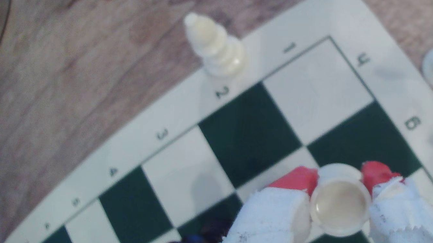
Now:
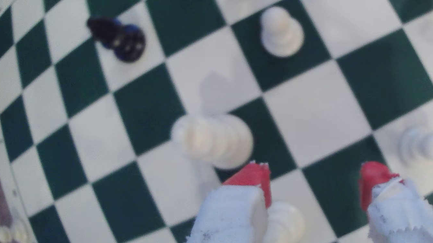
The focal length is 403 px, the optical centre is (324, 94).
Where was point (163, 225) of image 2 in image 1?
out of view
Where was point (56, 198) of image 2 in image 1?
out of view
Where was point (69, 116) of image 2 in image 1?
out of view
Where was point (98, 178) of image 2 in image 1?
out of view
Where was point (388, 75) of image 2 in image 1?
out of view
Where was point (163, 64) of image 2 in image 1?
out of view
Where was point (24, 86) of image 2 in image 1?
out of view
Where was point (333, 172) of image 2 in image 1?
out of view
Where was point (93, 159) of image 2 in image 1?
out of view
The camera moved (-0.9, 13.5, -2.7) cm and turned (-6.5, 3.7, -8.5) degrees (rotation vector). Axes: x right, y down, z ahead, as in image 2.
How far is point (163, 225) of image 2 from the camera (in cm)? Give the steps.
Same point in image 1: out of view, so can't triangulate
Depth by eye ≈ 17.0 cm
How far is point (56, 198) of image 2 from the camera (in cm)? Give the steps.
Same point in image 1: out of view, so can't triangulate
Depth by eye ≈ 17.0 cm
